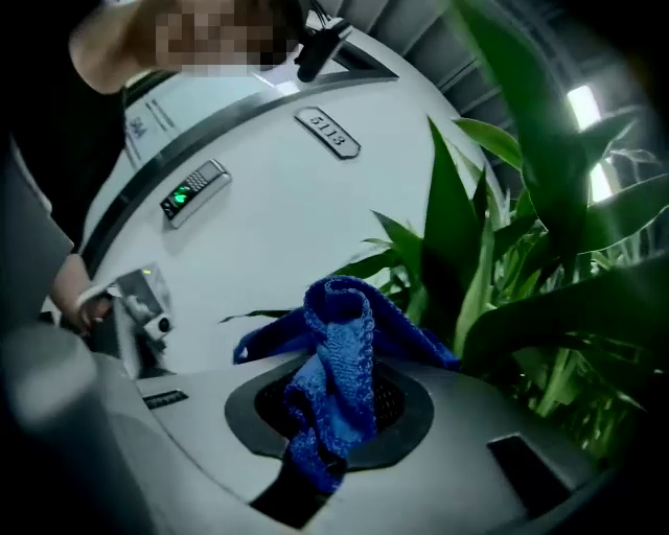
How far is the spot at (263,178) from where the picture was taken? Round it. Say it as you would aloud.
Thirty-five centimetres
The spot at (270,312) is how far from the camera? Round it. Say it as you would aloud.
Thirty-seven centimetres
Give the pixel coordinates of the number plate.
(326,132)
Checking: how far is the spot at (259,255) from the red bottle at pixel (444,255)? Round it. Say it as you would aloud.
Not in this picture
